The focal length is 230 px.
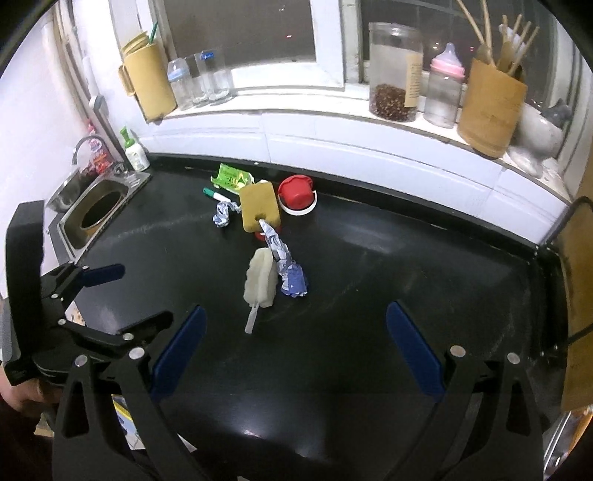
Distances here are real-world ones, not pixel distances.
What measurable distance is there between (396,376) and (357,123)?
0.384m

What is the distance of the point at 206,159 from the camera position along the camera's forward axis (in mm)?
538

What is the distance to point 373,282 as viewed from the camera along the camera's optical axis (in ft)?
1.097

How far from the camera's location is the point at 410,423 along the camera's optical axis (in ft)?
0.659

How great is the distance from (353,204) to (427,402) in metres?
0.372

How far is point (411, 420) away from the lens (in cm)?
20.4

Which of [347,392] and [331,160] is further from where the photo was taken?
[331,160]

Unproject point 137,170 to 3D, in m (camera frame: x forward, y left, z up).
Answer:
(0.646, 0.586, 0.265)

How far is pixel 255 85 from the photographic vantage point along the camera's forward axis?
418 mm

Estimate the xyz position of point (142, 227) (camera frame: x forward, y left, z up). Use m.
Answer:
(0.469, 0.388, 0.038)

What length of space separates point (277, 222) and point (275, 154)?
0.170 meters

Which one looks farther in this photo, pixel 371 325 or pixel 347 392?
pixel 371 325

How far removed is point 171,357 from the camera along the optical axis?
0.228ft

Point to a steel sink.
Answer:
(94, 207)

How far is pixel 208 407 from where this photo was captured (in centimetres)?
23.9

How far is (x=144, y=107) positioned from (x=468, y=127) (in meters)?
0.754

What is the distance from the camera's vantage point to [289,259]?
337 millimetres

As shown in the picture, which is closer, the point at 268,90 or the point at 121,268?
the point at 121,268
